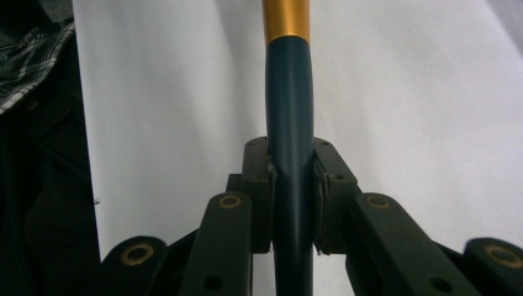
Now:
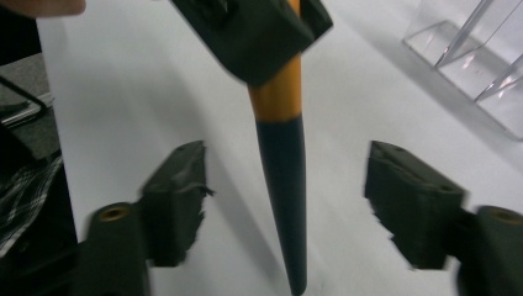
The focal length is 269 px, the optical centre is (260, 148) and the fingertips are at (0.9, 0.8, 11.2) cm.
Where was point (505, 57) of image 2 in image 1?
out of view
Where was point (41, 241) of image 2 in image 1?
[48, 103]
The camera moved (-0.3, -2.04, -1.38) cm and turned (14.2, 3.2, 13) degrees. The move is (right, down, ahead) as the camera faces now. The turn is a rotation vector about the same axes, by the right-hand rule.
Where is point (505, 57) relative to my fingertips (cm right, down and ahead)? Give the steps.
Match in image 1: out of view, so can't triangulate
Depth ≈ 21.8 cm
Right of the camera ≈ 20.0 cm
Down from the camera ≈ -7.5 cm
Offset = (right, down, depth) - fingertips = (20.0, -7.5, 21.8) - (0.9, 0.8, 11.2) = (19.1, -8.3, 10.6) cm
Between the fingers? no
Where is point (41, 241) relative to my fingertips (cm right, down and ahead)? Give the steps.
Match in image 1: (48, 103)
Lens distortion: small
Corrected for the turn = (48, 103) rotated by (-14.2, -3.2, -13) degrees = (23, 223)
Shift in x = 23 - 41 = -18 px
Pixels from centre = 23 - 260 = -237 px
Depth = (focal length * move right - pixels from centre * move ahead) / shift = (269 * (-0.3) - (-237) * (-1.38)) / (-18) = (-80.7 - 327.06) / (-18) = -407.76 / (-18) = 22.7 cm
Right of the camera ≈ -18.7 cm
Down from the camera ≈ 7.9 cm
Offset = (right, down, depth) - fingertips = (-18.7, 7.9, 22.7) - (0.9, 0.8, 11.2) = (-19.6, 7.1, 11.5) cm
Between the fingers? no
